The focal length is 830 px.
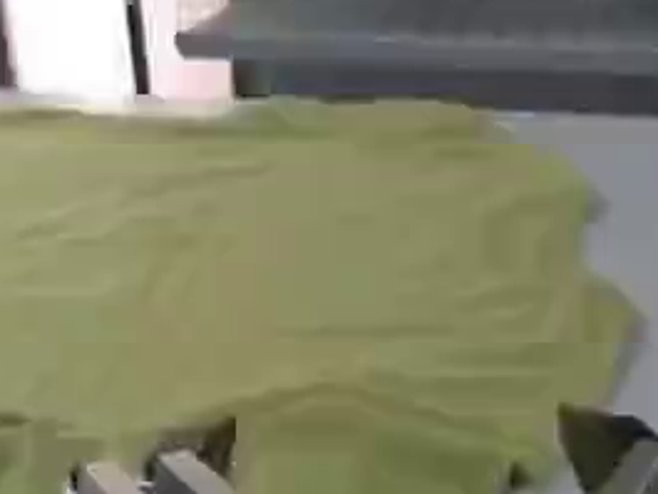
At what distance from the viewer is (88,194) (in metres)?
0.52

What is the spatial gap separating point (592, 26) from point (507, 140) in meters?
0.75

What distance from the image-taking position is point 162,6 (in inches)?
73.82

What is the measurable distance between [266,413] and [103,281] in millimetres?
146

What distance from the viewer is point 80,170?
0.55 meters

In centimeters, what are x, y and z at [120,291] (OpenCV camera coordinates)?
(-10.0, 2.2, 40.4)

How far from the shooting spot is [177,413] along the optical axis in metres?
0.32

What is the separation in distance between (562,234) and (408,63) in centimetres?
79.3

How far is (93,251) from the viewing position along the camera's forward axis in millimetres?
445

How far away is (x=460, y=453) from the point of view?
0.29m

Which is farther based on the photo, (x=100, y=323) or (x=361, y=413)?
(x=100, y=323)

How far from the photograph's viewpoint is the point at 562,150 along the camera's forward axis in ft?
1.89

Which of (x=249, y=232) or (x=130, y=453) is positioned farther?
(x=249, y=232)

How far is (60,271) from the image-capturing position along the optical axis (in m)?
0.42

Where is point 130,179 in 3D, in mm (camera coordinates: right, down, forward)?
(-127, -43, 538)

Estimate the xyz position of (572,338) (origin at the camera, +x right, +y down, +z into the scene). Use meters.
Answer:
(0.107, 0.040, 0.353)

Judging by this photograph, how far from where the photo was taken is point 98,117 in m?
0.66

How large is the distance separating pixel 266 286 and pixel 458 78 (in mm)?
1218

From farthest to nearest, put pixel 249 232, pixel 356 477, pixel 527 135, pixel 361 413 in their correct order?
1. pixel 527 135
2. pixel 249 232
3. pixel 361 413
4. pixel 356 477

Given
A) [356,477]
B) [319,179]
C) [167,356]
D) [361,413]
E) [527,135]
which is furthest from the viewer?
[527,135]

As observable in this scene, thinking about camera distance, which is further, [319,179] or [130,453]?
[319,179]

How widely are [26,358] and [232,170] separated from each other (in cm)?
22.6

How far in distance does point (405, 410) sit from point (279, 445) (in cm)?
5.0
